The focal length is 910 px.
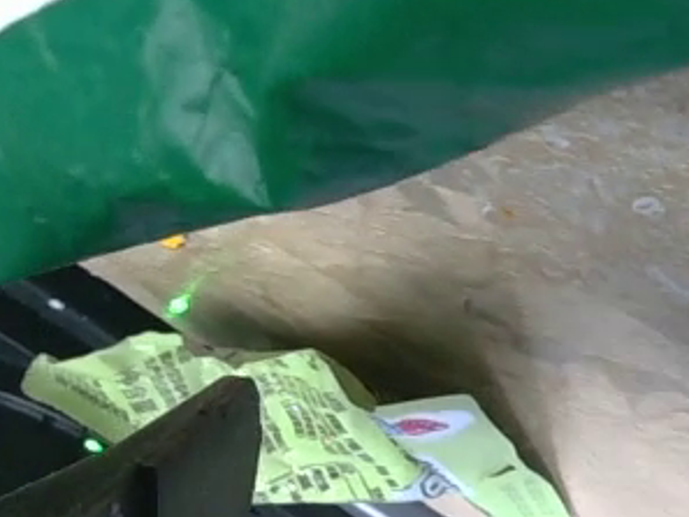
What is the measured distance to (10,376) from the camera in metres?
0.24

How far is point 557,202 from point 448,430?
51mm

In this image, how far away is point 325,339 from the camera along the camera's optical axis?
0.631ft

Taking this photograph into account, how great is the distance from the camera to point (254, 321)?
199 millimetres

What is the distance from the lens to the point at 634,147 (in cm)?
11.2

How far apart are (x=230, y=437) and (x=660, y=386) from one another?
0.07 metres

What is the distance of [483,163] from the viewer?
0.13m

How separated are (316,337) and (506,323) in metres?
0.05

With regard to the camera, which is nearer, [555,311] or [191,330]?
[555,311]

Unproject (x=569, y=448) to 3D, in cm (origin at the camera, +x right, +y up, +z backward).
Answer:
(4.8, -4.0, -18.7)

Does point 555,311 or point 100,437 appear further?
point 100,437

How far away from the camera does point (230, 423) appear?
0.14 meters

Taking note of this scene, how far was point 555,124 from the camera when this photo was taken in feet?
0.38

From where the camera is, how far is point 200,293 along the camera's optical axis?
0.653 feet

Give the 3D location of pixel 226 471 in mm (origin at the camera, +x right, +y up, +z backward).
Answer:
(-16, -30, -133)

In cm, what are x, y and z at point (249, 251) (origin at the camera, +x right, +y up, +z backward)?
(-1.7, 0.1, -17.5)

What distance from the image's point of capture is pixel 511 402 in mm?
181
